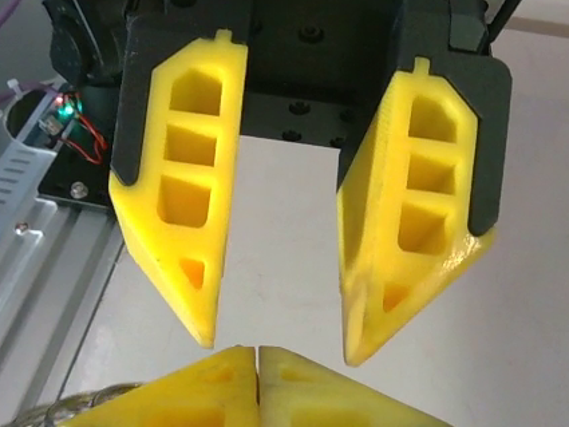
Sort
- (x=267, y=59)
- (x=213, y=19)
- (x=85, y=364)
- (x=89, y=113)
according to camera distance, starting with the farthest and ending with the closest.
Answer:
(x=89, y=113) → (x=85, y=364) → (x=267, y=59) → (x=213, y=19)

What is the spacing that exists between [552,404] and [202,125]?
334 mm

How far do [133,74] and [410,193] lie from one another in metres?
0.064

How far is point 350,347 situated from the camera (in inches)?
4.53

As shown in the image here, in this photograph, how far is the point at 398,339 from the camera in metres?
0.365

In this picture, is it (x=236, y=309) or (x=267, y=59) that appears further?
(x=236, y=309)

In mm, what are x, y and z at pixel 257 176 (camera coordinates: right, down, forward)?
(-23, -32, 443)

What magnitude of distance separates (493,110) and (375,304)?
50 millimetres

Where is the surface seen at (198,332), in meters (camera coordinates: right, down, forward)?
(-0.017, 0.024, 0.105)

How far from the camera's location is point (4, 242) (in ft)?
1.239

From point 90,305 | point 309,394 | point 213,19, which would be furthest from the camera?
point 90,305

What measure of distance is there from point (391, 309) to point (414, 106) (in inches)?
1.75

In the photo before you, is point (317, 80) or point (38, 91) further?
point (38, 91)

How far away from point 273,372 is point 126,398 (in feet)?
0.073

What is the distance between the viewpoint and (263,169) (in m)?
0.448

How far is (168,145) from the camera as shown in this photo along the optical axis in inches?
4.37

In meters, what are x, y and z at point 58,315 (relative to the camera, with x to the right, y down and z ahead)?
(-0.153, 0.069, 0.349)

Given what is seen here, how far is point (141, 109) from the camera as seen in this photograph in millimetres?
108

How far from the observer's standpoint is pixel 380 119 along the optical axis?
118 millimetres

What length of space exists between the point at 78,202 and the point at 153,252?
32.2 centimetres

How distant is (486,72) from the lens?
11.9 centimetres

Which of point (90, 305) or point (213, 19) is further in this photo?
point (90, 305)

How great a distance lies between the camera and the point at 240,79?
0.367ft
